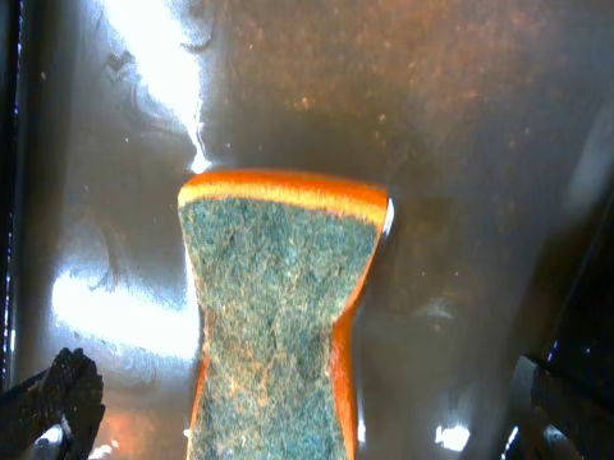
- how far is the surface at (x=328, y=391) from the surface at (x=360, y=254) in real life
- Roughly 4.0 cm.
- how far is the surface at (x=291, y=300) from the surface at (x=491, y=418) in real life
- Roughly 8.9 cm.
- how far is the surface at (x=267, y=60) from the surface at (x=319, y=415) in real life
- Roughly 10.0 cm.
- Say the depth of the surface at (x=319, y=415).
- Roughly 11.4 cm.
- Could you estimate how far the surface at (x=346, y=390) is from the camera?
- Roughly 11.6 cm.
- Check whether the surface at (x=491, y=418) lies at a greater depth than the surface at (x=360, y=254). Reply YES or NO.
- YES.
- How far off is the surface at (x=267, y=60) from whoever took this picture?
- Roughly 11.8 cm.
- depth from camera for the surface at (x=291, y=300)
- Roughly 10.6 cm.
